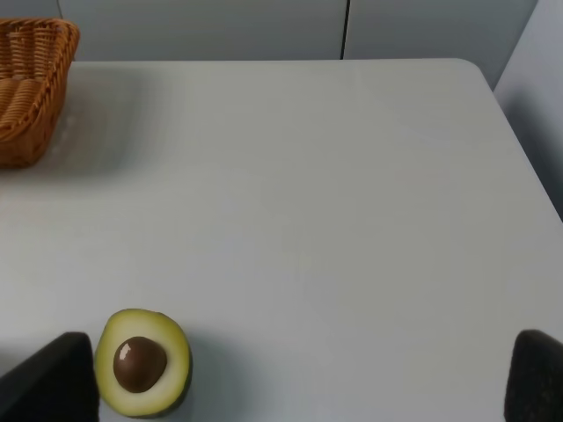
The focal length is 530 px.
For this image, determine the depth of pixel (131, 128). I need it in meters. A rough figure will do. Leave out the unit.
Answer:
0.56
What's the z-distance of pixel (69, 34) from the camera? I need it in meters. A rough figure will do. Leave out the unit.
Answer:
0.57
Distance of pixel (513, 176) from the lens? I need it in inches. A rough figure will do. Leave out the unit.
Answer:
21
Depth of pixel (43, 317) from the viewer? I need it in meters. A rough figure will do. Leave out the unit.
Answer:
0.41
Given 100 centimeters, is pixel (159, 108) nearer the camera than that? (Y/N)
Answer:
Y.
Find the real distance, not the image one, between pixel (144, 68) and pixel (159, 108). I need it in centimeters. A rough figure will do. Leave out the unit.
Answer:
8
